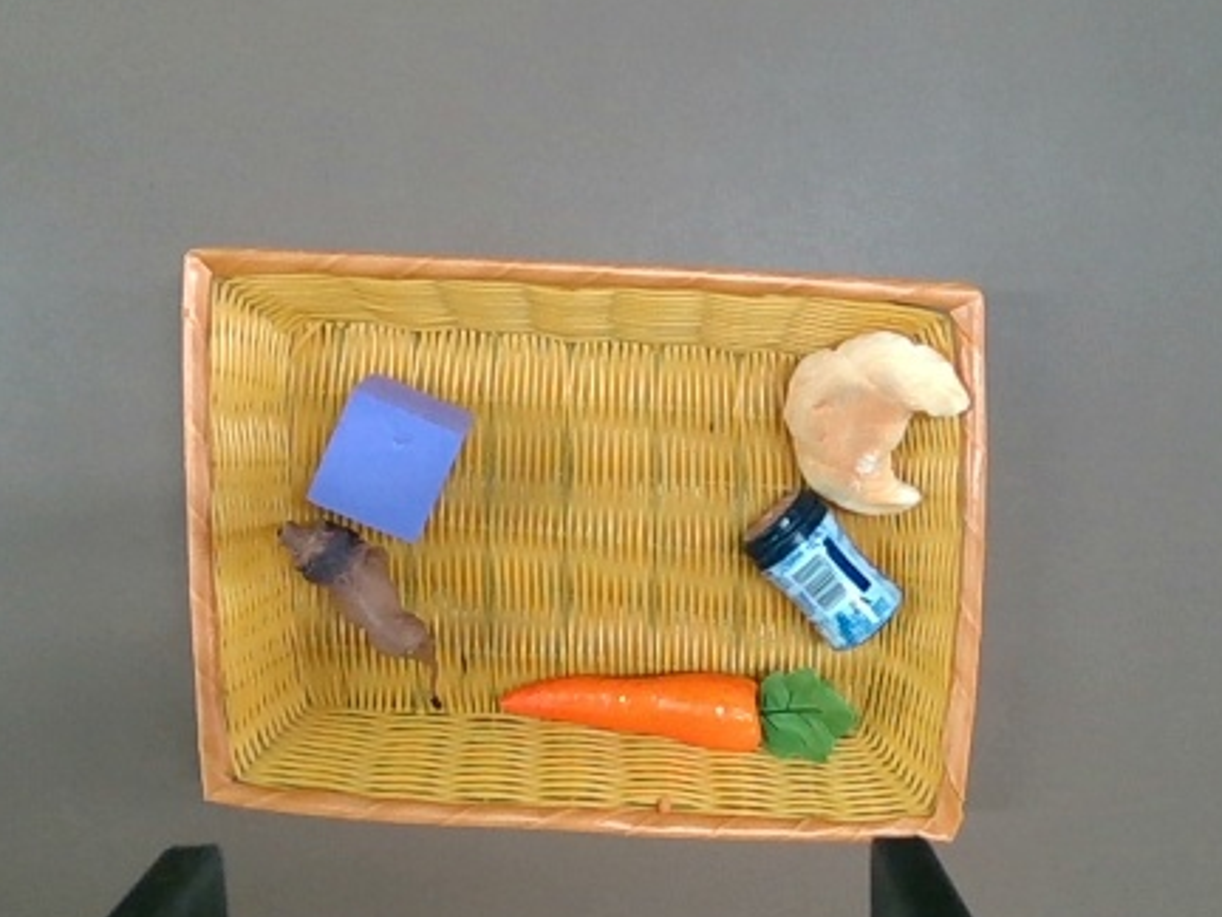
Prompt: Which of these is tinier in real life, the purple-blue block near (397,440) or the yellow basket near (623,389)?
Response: purple-blue block

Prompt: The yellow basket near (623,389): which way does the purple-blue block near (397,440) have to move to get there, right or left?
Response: right

